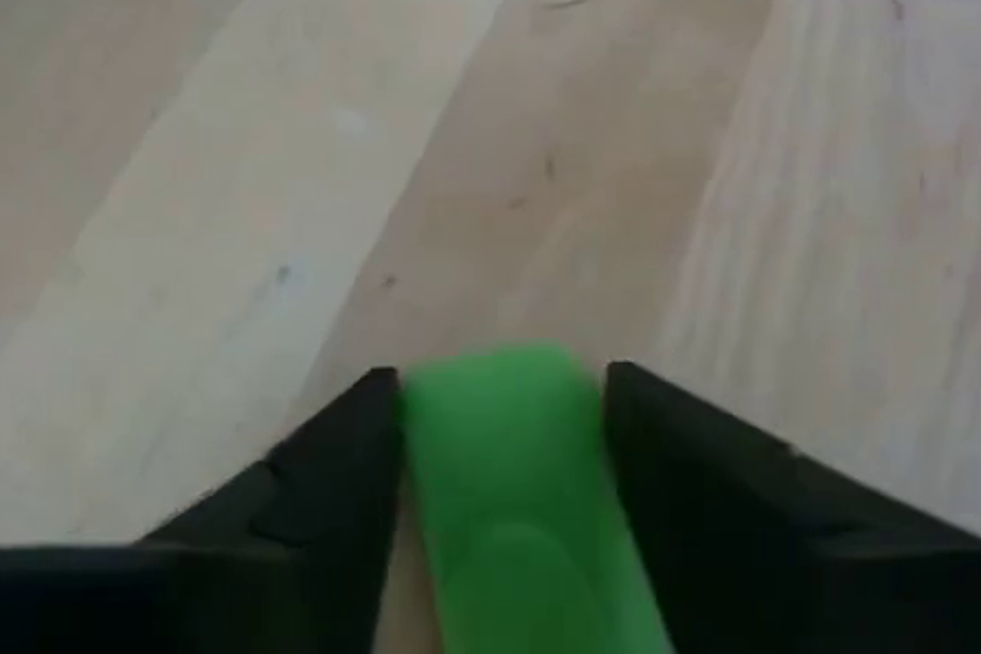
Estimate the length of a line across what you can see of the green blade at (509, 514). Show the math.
Real size ≈ 2.5 cm
Edge pixels: (425, 532), (614, 494)
Apparent size = √((614 - 425)² + (532 - 494)²) = 193 px
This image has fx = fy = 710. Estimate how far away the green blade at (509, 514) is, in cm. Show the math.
Distance from the camera = focal length × real size / apparent size = 710 × 2.5 / 193 = 9.2 cm
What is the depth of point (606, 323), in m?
0.099
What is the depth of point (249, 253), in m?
0.102
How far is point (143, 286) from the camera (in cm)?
10.0
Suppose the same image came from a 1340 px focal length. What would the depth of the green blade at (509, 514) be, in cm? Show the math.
Distance from the camera = focal length × real size / apparent size = 1340 × 2.5 / 193 = 17.4 cm
